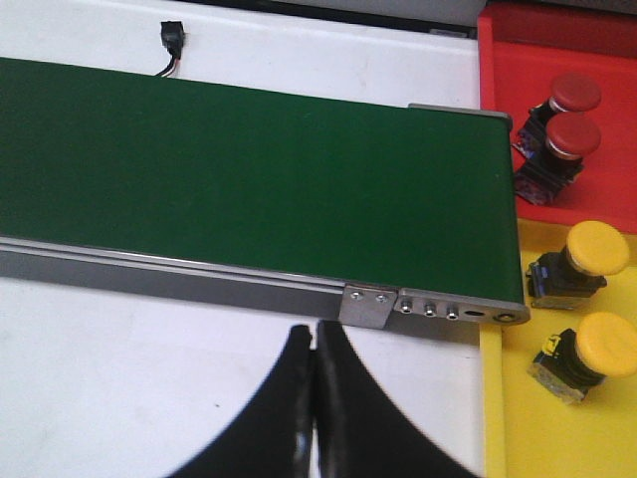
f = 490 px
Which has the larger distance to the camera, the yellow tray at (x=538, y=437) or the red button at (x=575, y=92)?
The red button.

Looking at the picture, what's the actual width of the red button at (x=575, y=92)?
About 4 cm.

